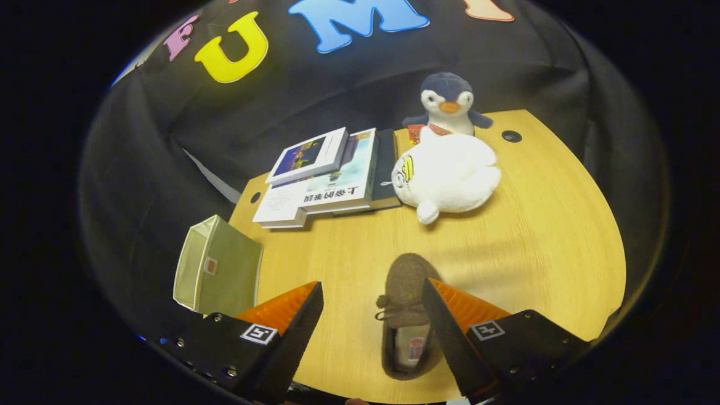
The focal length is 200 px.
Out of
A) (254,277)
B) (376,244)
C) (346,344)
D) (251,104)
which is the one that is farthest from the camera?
(251,104)

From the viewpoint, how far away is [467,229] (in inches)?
12.43

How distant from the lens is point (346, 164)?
0.453 metres

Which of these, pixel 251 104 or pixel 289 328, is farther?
pixel 251 104

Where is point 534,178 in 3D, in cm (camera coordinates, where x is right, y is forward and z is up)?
(35.7, 29.8, 6.0)

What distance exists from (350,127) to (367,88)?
0.559 ft

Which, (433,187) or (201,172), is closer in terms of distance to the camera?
(433,187)

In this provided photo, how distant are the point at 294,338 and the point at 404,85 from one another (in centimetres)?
64.0

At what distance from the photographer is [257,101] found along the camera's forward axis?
22.52 inches

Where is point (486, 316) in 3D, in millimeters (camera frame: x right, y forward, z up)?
(66, 76, -70)

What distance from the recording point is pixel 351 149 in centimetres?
48.6

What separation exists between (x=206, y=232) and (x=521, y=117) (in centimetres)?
100.9

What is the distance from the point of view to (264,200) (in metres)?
0.522

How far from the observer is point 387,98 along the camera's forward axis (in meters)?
0.530

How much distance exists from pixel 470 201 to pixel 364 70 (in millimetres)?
497

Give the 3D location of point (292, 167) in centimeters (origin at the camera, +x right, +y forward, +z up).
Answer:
(-17.7, 50.5, 10.6)

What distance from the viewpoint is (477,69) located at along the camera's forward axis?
1.207 ft

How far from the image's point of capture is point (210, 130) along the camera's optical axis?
0.675 meters

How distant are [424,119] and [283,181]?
0.388m

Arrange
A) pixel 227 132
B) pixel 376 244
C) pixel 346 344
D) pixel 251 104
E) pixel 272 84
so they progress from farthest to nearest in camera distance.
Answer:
pixel 227 132, pixel 251 104, pixel 272 84, pixel 376 244, pixel 346 344

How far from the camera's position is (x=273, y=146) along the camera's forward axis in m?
0.742

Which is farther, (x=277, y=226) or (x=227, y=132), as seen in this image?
(x=227, y=132)

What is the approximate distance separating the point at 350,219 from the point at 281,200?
0.182 meters
